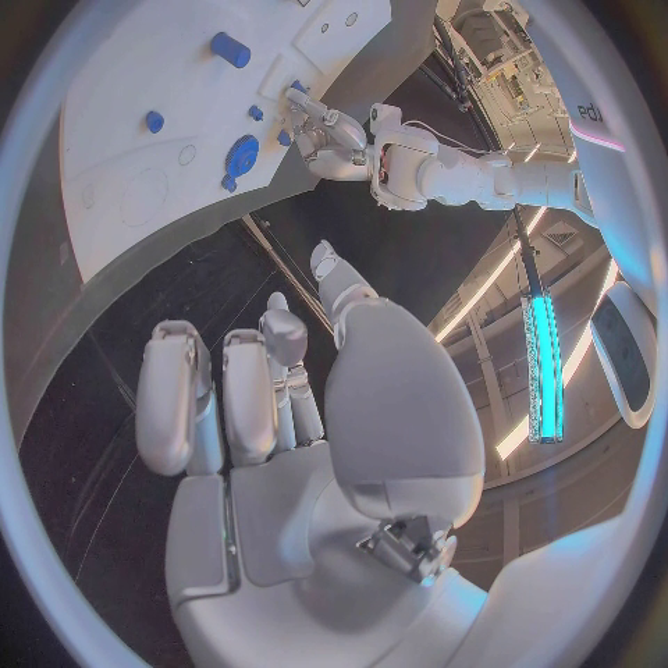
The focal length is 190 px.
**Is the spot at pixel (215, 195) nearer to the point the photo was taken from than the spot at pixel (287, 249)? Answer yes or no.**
Yes

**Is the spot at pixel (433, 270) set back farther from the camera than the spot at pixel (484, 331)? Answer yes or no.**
No

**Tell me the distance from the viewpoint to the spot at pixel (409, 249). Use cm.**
~111.4 centimetres

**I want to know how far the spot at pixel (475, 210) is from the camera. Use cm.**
~97.7 centimetres

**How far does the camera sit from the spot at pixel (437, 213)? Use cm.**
~101.2 centimetres

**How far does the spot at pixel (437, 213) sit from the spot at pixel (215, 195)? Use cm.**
~127.0 centimetres

